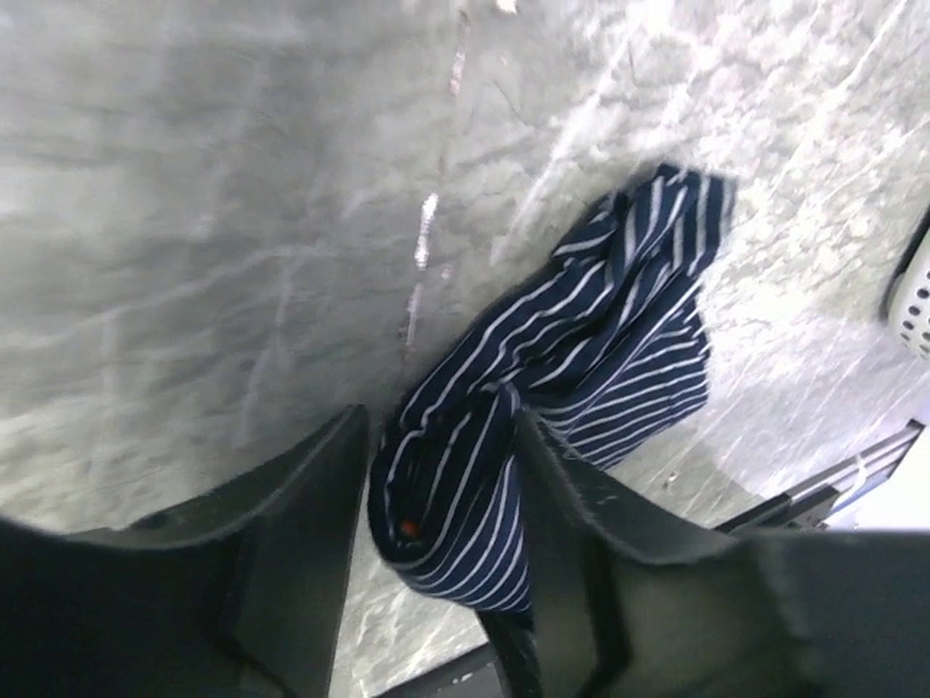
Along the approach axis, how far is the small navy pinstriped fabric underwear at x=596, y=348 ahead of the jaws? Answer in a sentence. The forward distance from the fingertips along the tool axis to the small navy pinstriped fabric underwear at x=596, y=348 is 1.1 inches.
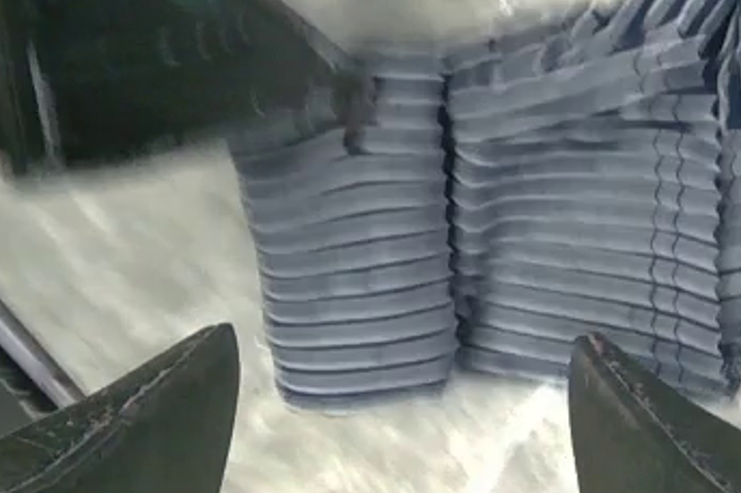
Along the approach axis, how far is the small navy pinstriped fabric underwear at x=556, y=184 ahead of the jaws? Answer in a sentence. The forward distance from the fingertips along the tool axis to the small navy pinstriped fabric underwear at x=556, y=184 is 3.0 inches.
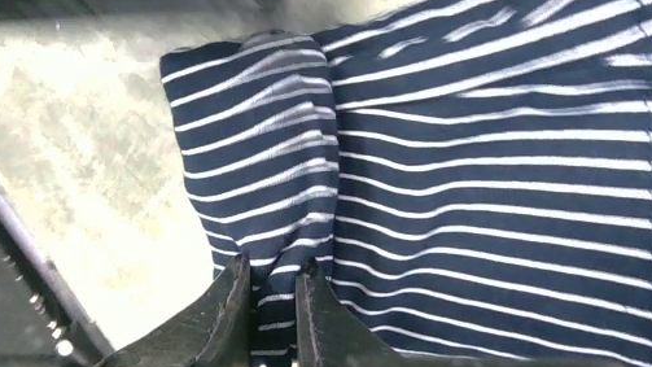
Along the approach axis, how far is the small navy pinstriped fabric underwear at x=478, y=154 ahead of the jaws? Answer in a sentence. The forward distance from the fingertips along the tool axis to the small navy pinstriped fabric underwear at x=478, y=154 is 0.8 inches.
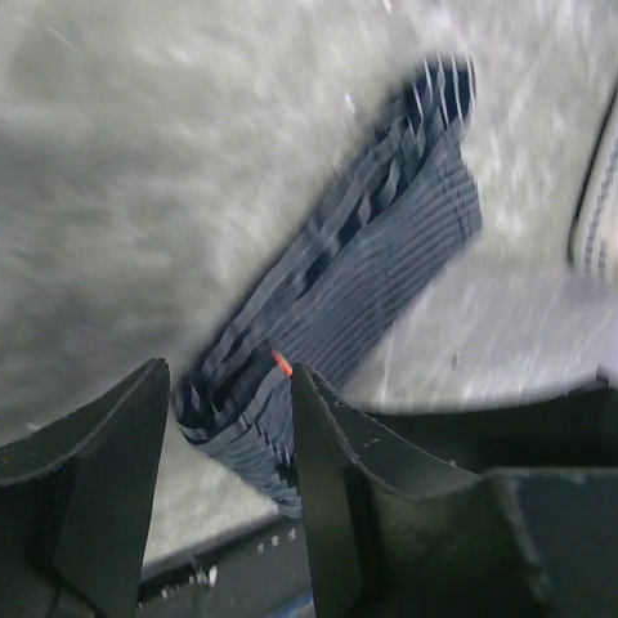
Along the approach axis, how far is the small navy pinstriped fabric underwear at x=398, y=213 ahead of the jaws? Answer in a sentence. The forward distance from the fingertips along the tool axis to the small navy pinstriped fabric underwear at x=398, y=213 is 4.0 inches.
